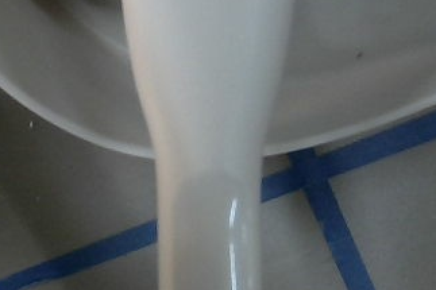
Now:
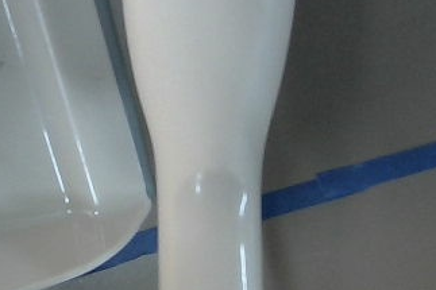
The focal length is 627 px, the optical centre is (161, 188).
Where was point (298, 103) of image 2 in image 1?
out of view
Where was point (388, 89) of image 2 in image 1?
out of view
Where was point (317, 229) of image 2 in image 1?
out of view
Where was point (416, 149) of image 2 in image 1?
out of view
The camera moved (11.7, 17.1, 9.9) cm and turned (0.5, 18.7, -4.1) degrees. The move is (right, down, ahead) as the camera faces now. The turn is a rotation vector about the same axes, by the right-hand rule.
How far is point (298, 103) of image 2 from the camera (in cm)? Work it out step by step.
Match in image 1: out of view, so can't triangulate
Depth by eye ≈ 20.9 cm
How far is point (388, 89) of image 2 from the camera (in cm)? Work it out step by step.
Match in image 1: out of view, so can't triangulate
Depth by eye ≈ 20.9 cm
